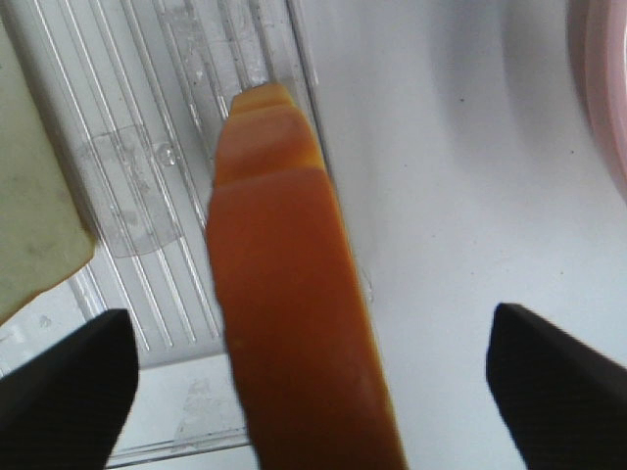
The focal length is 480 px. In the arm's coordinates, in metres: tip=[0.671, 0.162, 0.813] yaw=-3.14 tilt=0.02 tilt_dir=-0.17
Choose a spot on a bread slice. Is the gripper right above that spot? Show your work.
Bread slice: at (46, 244)
Going straight down, the gripper lands at: (313, 219)
Offset right in the image ~ -0.095 m
Offset up in the image ~ -0.002 m
Image right, in the arm's axes = (cos(yaw), sin(yaw)) = (cos(-3.14), sin(-3.14)) = (-1.000, -0.002)
Image up, in the arm's axes = (-sin(yaw), cos(yaw)) = (0.002, -1.000)
Move = offset right * image right + offset up * image up = -0.095 * (-1.000, -0.002) + (-0.002) * (0.002, -1.000) = (0.095, 0.002) m
Target = tip + move = (0.671, 0.162) + (0.095, 0.002) = (0.766, 0.164) m
Distance to move = sqrt(0.095**2 + 0.002**2) = 0.095 m
Lined up (within 0.02 m)? 0.095 >= 0.02, so no
